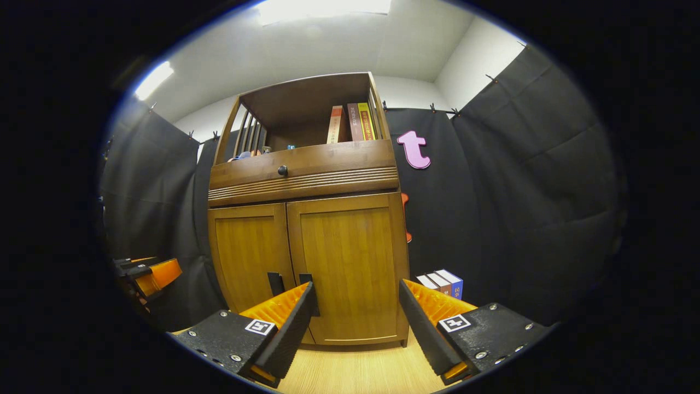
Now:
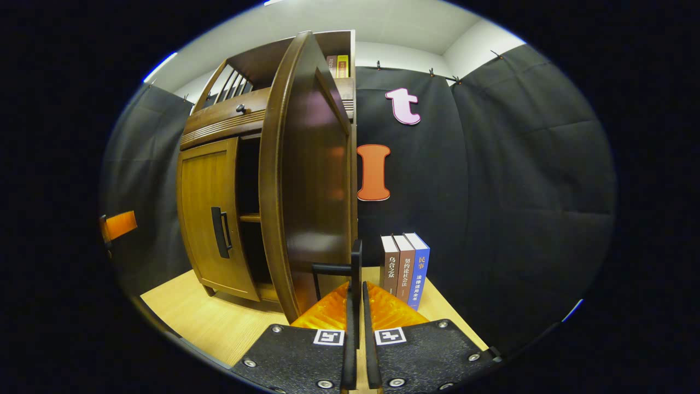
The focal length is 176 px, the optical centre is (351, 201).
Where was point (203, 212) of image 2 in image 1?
[250, 274]
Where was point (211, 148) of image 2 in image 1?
[253, 211]
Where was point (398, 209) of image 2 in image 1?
[422, 251]
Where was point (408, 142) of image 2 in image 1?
[423, 186]
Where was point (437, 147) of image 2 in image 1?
[449, 186]
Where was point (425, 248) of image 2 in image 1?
[459, 281]
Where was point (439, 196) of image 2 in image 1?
[455, 231]
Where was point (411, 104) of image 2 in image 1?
[420, 146]
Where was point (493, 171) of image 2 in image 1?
[500, 200]
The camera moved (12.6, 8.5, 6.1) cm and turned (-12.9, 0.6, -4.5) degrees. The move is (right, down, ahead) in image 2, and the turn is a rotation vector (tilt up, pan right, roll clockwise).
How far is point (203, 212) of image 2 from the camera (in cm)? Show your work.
In image 1: (250, 274)
Lens distortion: too large to triangulate
Depth ≈ 38.3 cm
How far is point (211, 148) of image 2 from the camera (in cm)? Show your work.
In image 1: (253, 211)
Lens distortion: too large to triangulate
Depth ≈ 36.1 cm
